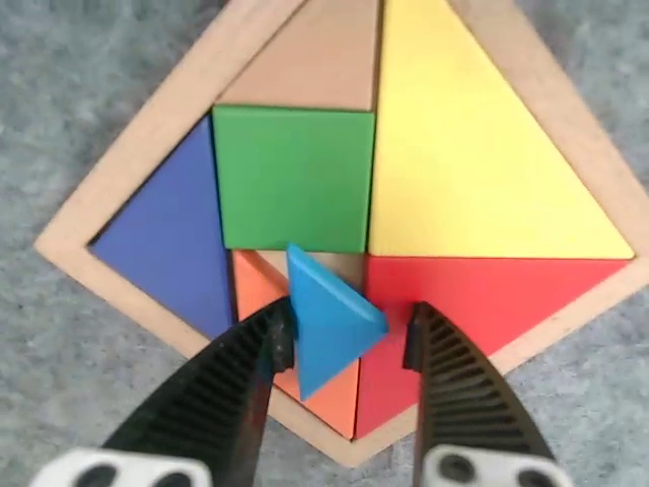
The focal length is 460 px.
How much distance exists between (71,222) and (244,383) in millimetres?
60

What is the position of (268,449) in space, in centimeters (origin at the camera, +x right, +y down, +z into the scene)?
(-2.4, 7.3, 16.3)

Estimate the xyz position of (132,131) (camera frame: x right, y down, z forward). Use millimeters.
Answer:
(-45, -25, 103)

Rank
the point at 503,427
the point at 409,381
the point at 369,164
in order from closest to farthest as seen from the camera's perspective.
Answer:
1. the point at 503,427
2. the point at 369,164
3. the point at 409,381

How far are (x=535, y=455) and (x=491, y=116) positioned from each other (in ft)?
0.224

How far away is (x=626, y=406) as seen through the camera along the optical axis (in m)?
0.158

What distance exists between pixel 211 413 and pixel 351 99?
0.230ft

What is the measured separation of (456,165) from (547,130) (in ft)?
0.069

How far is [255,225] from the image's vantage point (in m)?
0.113

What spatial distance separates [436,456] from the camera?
7.5cm

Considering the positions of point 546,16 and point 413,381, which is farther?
point 413,381

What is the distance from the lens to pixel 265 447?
163 millimetres

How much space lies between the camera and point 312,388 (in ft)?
0.436

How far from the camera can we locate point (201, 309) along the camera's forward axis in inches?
4.94

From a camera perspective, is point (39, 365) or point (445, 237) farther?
point (39, 365)

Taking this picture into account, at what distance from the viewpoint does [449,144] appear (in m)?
0.104

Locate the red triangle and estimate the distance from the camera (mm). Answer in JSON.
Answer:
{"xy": [488, 289], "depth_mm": 123}

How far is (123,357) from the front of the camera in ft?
0.468

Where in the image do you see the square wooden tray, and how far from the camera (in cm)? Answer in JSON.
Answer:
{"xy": [142, 152], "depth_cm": 10.5}
